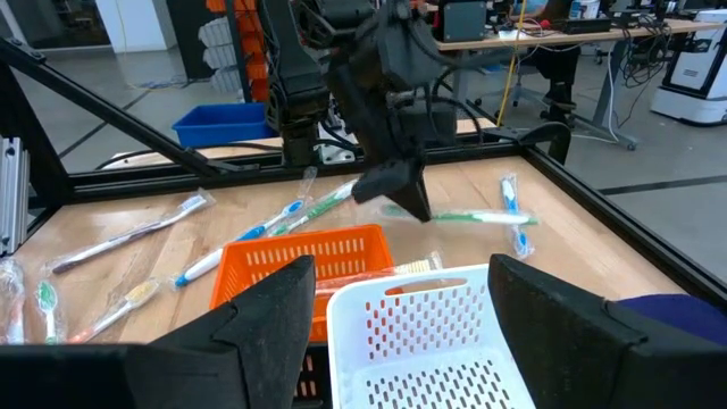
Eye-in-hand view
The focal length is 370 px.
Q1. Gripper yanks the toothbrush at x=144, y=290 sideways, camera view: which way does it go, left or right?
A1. right

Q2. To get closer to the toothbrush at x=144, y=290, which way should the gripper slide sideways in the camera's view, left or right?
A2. left

